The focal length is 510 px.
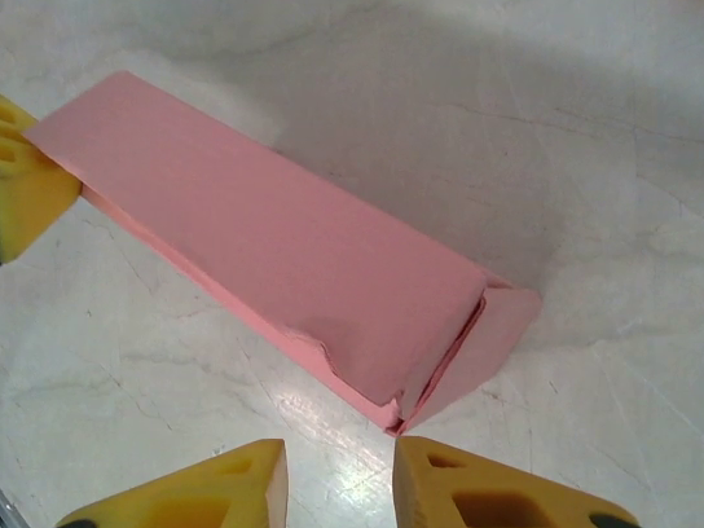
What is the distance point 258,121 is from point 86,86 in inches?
6.16

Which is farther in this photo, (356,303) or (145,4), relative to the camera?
(145,4)

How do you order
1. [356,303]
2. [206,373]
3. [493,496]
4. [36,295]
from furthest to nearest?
1. [36,295]
2. [206,373]
3. [356,303]
4. [493,496]

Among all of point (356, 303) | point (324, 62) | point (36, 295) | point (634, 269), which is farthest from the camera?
point (36, 295)

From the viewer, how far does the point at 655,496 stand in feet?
0.612

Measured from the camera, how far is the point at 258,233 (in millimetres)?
135

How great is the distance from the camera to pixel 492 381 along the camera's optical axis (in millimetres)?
214

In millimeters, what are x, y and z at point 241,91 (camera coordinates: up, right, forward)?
(96, -61, 280)

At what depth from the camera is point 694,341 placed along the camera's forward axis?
0.183 metres

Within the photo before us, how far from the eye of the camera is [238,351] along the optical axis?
27.6cm

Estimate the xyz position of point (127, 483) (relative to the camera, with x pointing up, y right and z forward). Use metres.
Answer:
(-0.140, -0.143, 0.314)

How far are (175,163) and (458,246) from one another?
0.406 feet

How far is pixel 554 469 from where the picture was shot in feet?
0.662

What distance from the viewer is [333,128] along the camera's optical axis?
253 millimetres

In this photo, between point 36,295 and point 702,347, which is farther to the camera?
point 36,295

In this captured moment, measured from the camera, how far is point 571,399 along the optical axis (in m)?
0.200

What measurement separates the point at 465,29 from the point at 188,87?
16.4 cm

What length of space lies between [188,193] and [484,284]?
8.7 centimetres

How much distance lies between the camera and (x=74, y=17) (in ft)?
1.153

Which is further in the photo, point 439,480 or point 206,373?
point 206,373

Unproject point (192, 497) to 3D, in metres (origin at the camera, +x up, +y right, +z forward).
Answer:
(-0.033, -0.022, 0.069)

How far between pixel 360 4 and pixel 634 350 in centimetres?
19.6

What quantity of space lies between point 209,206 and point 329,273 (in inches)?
1.70
